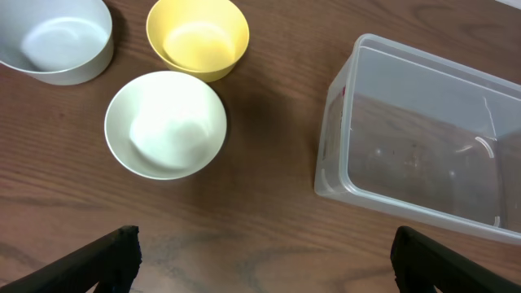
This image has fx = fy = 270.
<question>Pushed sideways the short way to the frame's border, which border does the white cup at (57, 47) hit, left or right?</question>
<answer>left</answer>
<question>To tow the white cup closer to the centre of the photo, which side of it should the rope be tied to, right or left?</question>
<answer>right</answer>
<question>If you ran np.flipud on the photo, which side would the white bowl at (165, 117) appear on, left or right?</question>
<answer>left</answer>
